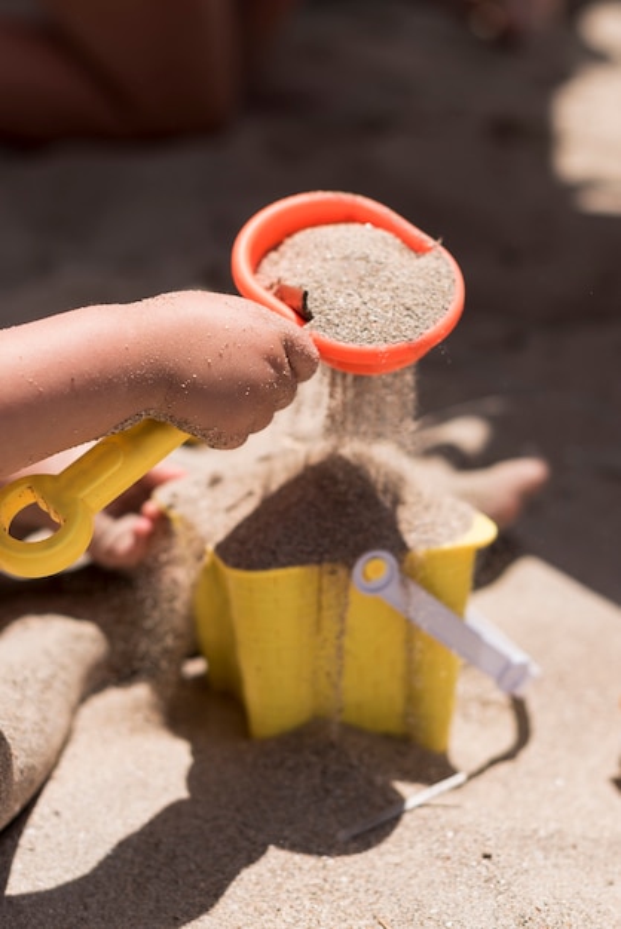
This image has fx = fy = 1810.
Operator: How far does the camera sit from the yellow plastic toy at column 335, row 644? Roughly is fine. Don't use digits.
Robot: eight hundred sixty-nine millimetres
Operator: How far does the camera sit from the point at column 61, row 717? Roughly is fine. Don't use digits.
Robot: eight hundred seventy-five millimetres
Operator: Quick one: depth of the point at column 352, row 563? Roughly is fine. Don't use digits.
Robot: eight hundred forty-four millimetres
